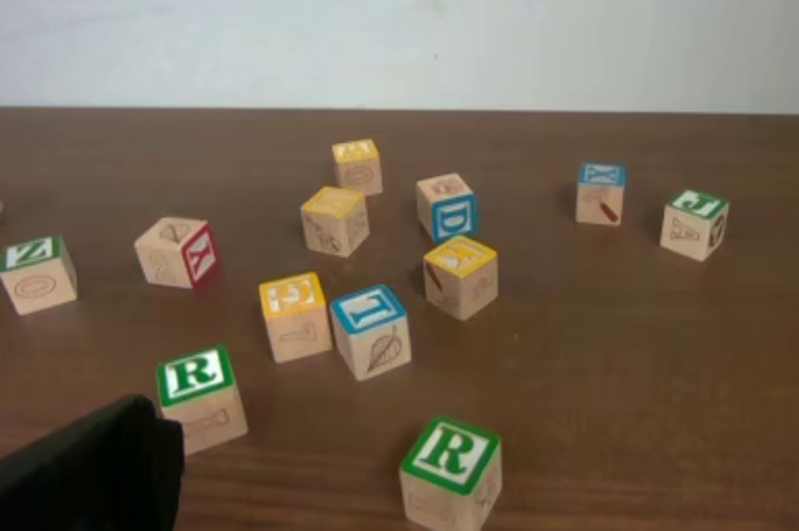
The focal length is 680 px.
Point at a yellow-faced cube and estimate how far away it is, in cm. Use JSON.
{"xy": [459, 262], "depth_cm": 36.9}
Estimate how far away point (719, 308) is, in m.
0.381
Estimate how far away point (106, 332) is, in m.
0.369
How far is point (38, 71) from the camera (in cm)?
63.9
